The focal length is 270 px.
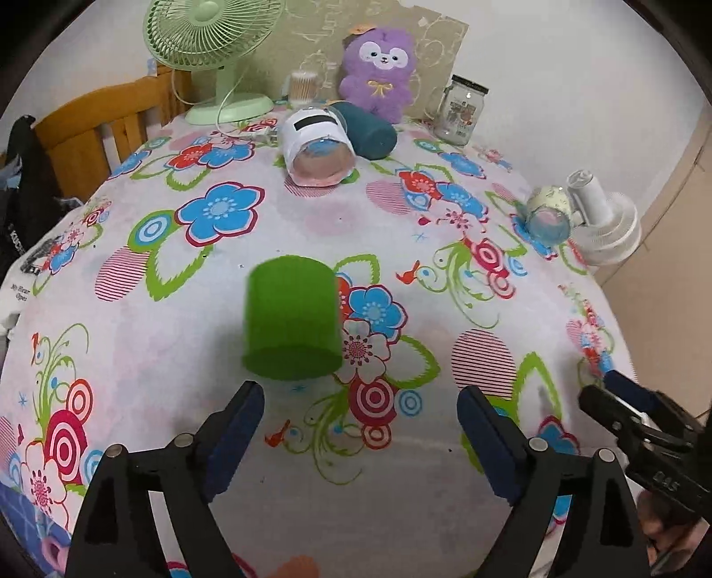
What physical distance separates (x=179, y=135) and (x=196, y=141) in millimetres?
62

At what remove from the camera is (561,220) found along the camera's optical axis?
0.255m

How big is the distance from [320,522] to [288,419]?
0.059m

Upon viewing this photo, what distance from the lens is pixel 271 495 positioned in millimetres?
110

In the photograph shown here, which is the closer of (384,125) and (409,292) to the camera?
(409,292)

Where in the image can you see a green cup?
(292,320)

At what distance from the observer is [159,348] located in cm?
13.8

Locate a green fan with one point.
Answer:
[214, 58]

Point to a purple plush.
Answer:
(378, 74)

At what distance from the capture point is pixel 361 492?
0.120 metres

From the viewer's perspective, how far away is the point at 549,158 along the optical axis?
0.572m

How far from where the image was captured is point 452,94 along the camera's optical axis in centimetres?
36.2

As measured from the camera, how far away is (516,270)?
24.5 cm

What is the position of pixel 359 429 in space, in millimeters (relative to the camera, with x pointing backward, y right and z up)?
(-140, 1, -65)

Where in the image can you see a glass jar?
(461, 111)

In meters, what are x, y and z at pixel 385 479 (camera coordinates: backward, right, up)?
(-0.125, 0.014, -0.090)

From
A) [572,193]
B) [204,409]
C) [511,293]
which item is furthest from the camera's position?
[572,193]

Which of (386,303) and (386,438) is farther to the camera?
(386,303)

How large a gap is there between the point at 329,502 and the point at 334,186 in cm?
26.8

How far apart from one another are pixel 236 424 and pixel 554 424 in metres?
0.214

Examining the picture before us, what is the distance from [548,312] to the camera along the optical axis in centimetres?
22.3
